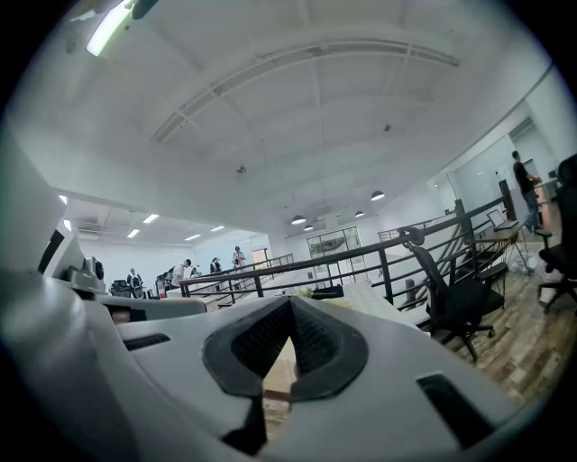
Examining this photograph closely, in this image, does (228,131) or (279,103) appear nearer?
(279,103)

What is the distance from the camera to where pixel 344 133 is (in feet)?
9.818

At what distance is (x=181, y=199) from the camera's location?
98.34 inches

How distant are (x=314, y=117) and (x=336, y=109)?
1.731 ft

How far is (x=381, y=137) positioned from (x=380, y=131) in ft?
1.040

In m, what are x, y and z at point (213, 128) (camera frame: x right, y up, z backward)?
(-1.535, 2.028, -2.140)

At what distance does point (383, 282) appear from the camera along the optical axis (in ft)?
3.981

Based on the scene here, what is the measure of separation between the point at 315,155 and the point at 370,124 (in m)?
1.788

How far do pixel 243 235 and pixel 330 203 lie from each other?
4628 mm

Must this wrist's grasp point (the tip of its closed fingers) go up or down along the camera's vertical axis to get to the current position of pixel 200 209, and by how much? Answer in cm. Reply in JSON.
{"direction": "up", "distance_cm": 54.9}

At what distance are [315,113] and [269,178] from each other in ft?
8.378

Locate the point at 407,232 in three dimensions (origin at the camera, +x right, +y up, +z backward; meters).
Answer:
(0.908, -0.018, -0.867)

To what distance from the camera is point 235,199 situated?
162.92 inches

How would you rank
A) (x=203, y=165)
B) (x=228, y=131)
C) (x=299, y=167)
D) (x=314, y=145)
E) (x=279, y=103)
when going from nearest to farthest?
(x=279, y=103) < (x=228, y=131) < (x=203, y=165) < (x=314, y=145) < (x=299, y=167)

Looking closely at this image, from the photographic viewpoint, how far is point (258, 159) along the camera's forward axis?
135.95 inches

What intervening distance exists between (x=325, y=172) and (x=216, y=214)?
13.023 ft

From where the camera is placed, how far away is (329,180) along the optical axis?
5.223 metres

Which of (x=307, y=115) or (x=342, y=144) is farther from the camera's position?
(x=342, y=144)

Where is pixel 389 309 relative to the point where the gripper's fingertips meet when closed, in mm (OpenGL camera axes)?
(514, -352, -443)

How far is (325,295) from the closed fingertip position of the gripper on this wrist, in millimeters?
1019

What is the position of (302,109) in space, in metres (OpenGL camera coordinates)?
(0.251, 2.428, -2.217)

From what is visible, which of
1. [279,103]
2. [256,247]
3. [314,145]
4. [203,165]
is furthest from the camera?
[256,247]

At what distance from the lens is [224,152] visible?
2893mm

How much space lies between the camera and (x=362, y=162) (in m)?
4.384

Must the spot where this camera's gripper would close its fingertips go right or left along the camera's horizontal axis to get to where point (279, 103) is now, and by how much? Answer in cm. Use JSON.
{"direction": "left", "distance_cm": 18.1}

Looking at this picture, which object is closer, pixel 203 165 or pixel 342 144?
pixel 203 165

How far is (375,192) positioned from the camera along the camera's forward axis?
174.07 inches
